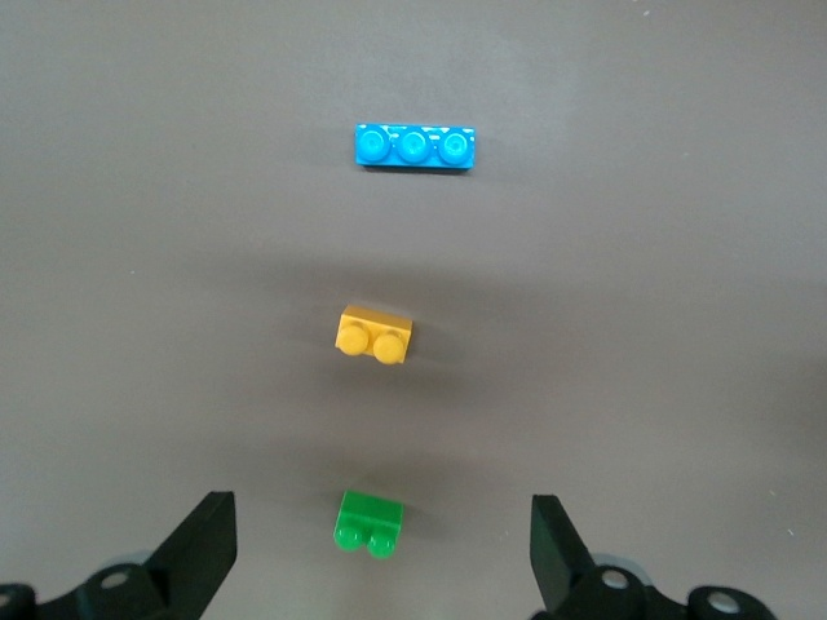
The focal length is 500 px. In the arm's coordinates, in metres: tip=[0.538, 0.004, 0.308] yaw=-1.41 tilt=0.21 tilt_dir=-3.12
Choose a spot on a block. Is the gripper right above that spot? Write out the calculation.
Block: pixel (383, 145)
Going straight down, the gripper lands at: (415, 285)
Gap right in the picture ≈ -0.021 m
Gap up in the picture ≈ 0.122 m
Picture right, in the arm's axes = (cos(yaw), sin(yaw)) = (cos(-1.41), sin(-1.41)) = (0.160, -0.987)
Picture up, in the arm's axes = (-sin(yaw), cos(yaw)) = (0.987, 0.160)
Move = gap right · picture right + gap up · picture up = -0.021 · (0.160, -0.987) + 0.122 · (0.987, 0.160) = (0.117, 0.040) m
Target = tip + move = (0.538, 0.004) + (0.117, 0.040) = (0.655, 0.044) m
Distance to move = √(0.117² + 0.040²) = 0.124 m
Lined up (within 0.02 m)? 0.124 ≥ 0.02, so no
